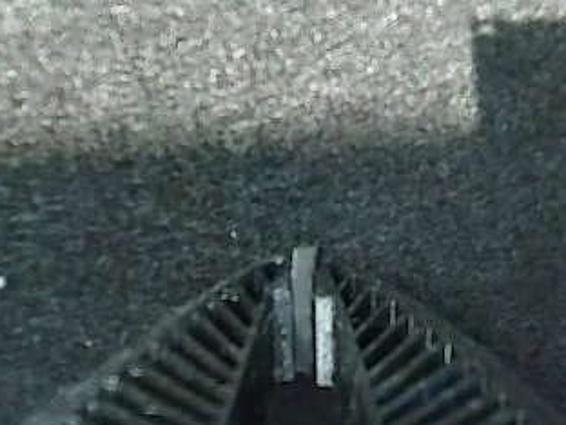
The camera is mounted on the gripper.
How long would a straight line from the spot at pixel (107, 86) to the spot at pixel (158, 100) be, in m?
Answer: 0.008 meters
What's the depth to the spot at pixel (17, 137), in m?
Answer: 0.134 meters
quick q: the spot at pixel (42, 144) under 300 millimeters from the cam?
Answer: yes
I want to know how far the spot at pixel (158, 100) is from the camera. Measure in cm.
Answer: 13.0 centimeters
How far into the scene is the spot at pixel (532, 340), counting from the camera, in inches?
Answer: 5.5 inches
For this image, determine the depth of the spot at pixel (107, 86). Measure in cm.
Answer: 13.0 centimeters
